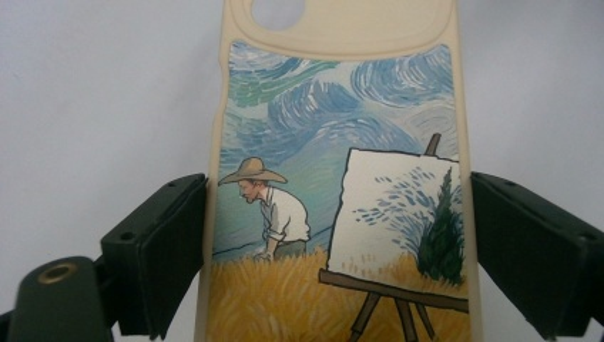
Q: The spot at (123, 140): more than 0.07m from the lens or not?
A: Yes
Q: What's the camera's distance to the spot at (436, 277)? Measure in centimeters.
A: 7.8cm
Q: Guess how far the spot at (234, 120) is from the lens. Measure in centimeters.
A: 8.7cm
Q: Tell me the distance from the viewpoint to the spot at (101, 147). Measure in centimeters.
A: 16.3cm
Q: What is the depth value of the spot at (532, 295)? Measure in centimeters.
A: 6.7cm
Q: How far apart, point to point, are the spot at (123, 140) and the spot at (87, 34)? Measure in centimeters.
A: 8.4cm
